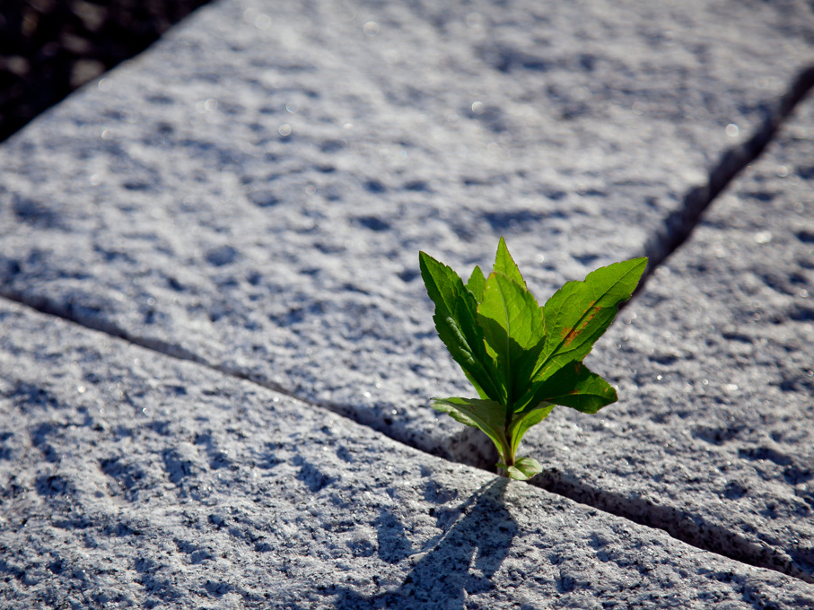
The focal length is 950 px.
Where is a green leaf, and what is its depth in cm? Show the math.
Location: (459, 326)
Edge pixels: (423, 252), (496, 398)
Apparent size = √((496 − 423)² + (398 − 252)²) = 163 px
True size ≈ 5.5 cm
Distance = focal length × true size / apparent size = 950 × 5.5 / 163 = 32.1 cm
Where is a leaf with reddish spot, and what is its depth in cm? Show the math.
Location: (584, 313)
Edge pixels: (534, 379), (639, 257)
Apparent size = √((639 − 534)² + (379 − 257)²) = 161 px
True size ≈ 5.2 cm
Distance = focal length × true size / apparent size = 950 × 5.2 / 161 = 30.7 cm
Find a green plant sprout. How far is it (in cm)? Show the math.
Location: (523, 346)
Edge pixels: (472, 425), (619, 262)
Apparent size = √((619 − 472)² + (425 − 262)²) = 219 px
True size ≈ 7.2 cm
Distance = focal length × true size / apparent size = 950 × 7.2 / 219 = 31.2 cm
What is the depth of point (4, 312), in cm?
40.9
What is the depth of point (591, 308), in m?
0.309
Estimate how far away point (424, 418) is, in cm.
36.2
